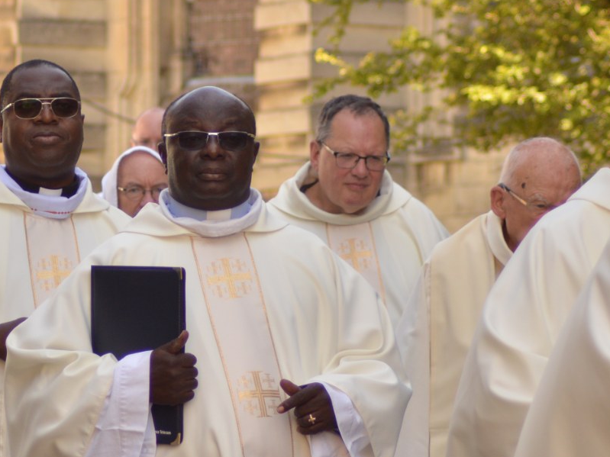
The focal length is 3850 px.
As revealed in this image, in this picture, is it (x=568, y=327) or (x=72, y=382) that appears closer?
(x=568, y=327)

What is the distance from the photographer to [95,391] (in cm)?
1006

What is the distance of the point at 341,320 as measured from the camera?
35.6 feet

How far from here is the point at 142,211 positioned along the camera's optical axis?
428 inches

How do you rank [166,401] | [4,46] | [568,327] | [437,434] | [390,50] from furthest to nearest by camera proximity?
[4,46] → [390,50] → [437,434] → [166,401] → [568,327]

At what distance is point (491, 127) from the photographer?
29672 millimetres

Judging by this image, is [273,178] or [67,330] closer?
[67,330]

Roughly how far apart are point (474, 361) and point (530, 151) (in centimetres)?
215

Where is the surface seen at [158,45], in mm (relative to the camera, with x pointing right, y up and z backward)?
(-1801, 2252, -47354)

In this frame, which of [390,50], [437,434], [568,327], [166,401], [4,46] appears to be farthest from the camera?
[4,46]

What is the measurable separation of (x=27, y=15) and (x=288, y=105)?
323 inches

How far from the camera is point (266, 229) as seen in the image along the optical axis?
1086cm

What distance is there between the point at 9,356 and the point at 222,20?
35.9 m

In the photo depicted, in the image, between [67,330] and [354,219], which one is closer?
[67,330]

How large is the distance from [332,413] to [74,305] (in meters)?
0.80

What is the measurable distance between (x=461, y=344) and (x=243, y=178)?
233 centimetres

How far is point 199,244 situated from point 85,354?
23.0 inches

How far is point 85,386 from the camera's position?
10.1 metres

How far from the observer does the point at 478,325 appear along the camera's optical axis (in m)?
10.3

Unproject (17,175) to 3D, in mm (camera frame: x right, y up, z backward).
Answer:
(-932, 171, -12467)

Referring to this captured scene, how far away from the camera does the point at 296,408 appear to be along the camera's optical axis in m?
10.2

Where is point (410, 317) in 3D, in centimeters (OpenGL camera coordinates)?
(36, -30, -1315)

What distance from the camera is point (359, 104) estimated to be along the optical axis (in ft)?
47.3
